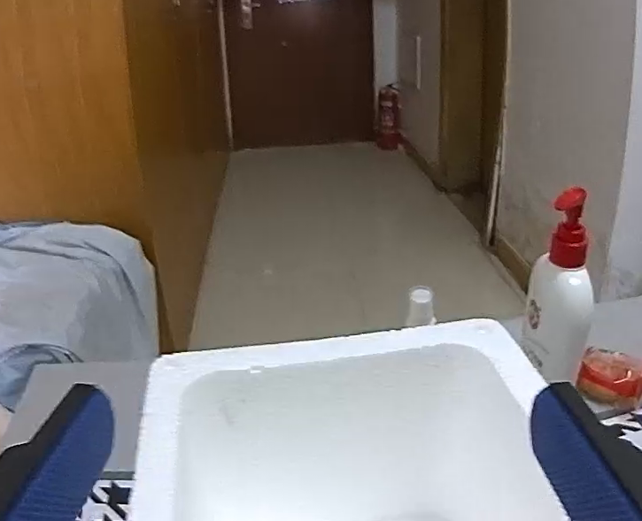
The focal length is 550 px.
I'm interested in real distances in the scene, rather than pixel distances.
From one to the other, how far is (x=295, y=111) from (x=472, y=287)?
86.33 inches

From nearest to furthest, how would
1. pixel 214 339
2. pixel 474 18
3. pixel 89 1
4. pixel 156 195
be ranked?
pixel 89 1
pixel 156 195
pixel 214 339
pixel 474 18

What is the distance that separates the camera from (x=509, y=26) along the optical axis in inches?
73.29

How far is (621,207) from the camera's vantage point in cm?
135.4

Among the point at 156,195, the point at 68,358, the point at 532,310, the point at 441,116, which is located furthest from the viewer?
the point at 441,116

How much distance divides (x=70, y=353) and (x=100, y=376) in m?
0.553

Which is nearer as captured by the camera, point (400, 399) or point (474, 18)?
point (400, 399)

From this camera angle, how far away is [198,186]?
7.334ft

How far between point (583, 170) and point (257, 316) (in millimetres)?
1212

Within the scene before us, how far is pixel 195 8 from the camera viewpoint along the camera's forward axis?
229.8 cm

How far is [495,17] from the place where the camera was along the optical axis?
2140 mm

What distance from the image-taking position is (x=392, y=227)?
8.461 feet

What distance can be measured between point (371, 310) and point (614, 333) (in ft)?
4.784

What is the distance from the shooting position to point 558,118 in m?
1.623

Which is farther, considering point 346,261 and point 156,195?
point 346,261

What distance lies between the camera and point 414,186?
305.7cm

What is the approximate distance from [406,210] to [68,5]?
198.1 cm

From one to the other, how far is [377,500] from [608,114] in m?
1.389

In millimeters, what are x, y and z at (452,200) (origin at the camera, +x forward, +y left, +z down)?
(2852, -702, -318)

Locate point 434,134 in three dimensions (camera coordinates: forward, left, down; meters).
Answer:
(2.961, -0.638, -0.707)

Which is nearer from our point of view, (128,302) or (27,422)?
(27,422)

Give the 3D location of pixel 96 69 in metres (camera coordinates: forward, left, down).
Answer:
(1.174, 0.542, -0.454)

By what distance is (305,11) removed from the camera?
11.278ft
